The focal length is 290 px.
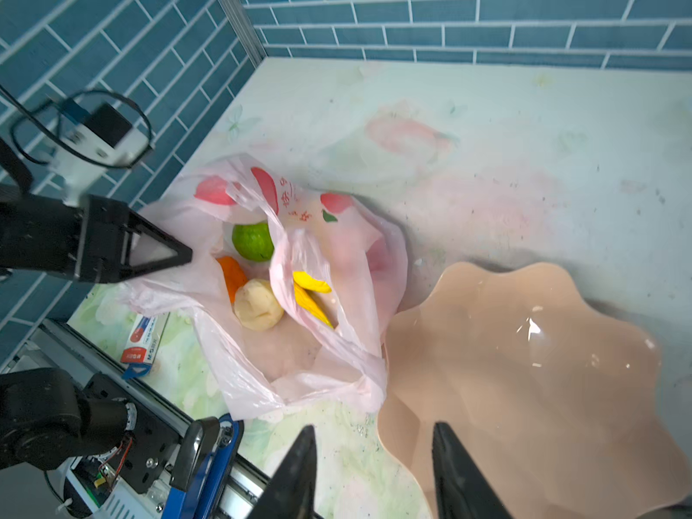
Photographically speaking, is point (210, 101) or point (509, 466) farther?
point (210, 101)

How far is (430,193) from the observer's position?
454 mm

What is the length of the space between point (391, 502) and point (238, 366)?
208mm

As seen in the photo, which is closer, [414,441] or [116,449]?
[414,441]

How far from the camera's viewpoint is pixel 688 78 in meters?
0.407

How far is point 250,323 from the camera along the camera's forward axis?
40.0 cm

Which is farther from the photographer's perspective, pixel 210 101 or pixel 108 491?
pixel 210 101

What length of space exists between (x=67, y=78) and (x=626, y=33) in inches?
35.82

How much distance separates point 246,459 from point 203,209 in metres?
0.285

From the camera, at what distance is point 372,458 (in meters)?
0.319

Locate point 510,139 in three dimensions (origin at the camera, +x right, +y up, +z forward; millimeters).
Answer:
(266, 181, 454)

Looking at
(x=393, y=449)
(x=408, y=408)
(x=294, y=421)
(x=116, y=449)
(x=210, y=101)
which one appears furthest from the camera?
(x=210, y=101)

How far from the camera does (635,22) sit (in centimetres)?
41.9

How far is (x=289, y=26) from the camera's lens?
2.377 feet

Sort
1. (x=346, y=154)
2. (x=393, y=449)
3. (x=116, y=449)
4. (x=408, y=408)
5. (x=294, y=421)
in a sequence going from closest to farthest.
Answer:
(x=393, y=449) → (x=408, y=408) → (x=294, y=421) → (x=116, y=449) → (x=346, y=154)

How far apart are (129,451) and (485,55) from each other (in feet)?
2.770

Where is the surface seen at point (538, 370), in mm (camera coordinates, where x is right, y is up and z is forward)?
(212, -115, 301)

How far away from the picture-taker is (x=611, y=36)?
0.445 m

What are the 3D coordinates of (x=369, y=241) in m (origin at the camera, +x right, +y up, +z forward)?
(0.030, 0.019, 0.352)

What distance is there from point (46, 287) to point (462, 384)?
0.726 metres

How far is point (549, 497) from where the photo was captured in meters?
0.252

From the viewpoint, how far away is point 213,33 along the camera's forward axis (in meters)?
0.727

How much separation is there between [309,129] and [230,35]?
0.368 metres
